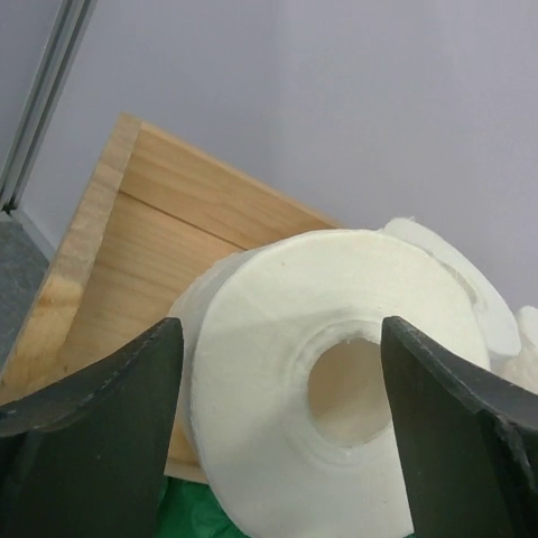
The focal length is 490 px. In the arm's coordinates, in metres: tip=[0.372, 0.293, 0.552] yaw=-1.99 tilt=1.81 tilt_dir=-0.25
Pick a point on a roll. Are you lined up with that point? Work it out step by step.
Roll: at (284, 311)
Going straight down, the gripper lands at: (283, 326)
Gap right in the picture ≈ -0.002 m
Gap up in the picture ≈ 0.004 m
Picture right, in the arm's axes = (cos(yaw), sin(yaw)) = (cos(-1.99), sin(-1.99)) = (-0.407, -0.913)
Picture up, in the arm's axes = (-sin(yaw), cos(yaw)) = (0.913, -0.407)
Move = gap right · picture right + gap up · picture up = -0.002 · (-0.407, -0.913) + 0.004 · (0.913, -0.407) = (0.004, 0.000) m
New position = tip + move = (0.372, 0.293) + (0.004, 0.000) = (0.376, 0.293) m
Distance to move = √(0.004² + 0.000²) = 0.004 m
Lined up (within 0.02 m)? 0.004 < 0.02, so yes
